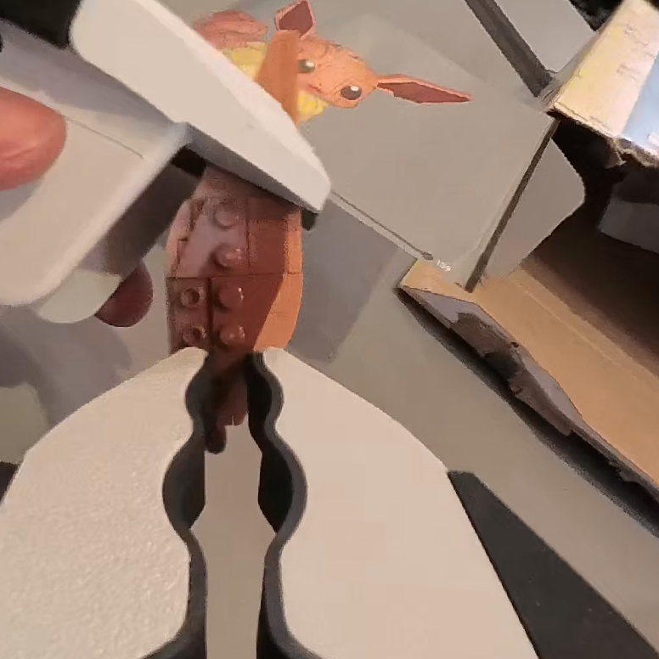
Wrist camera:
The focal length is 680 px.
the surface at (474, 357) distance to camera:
32.3 cm
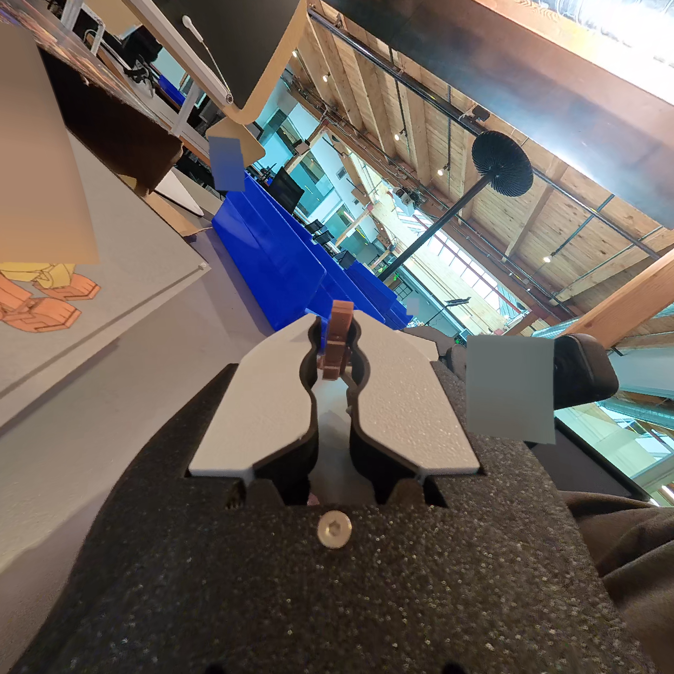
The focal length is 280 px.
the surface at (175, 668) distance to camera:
3.6 cm
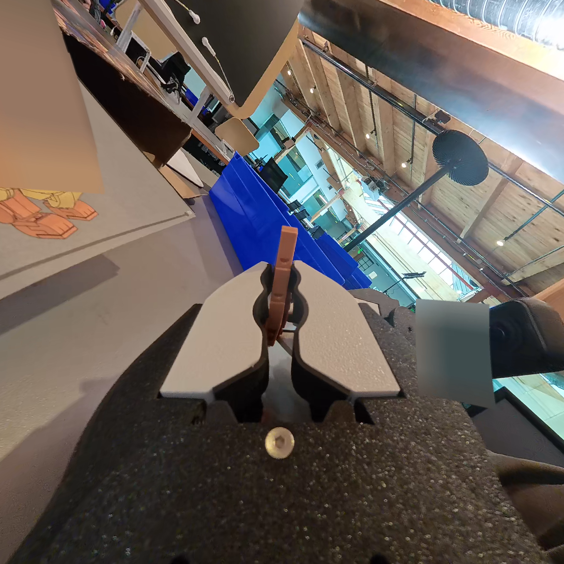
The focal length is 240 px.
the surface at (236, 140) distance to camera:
195.6 cm
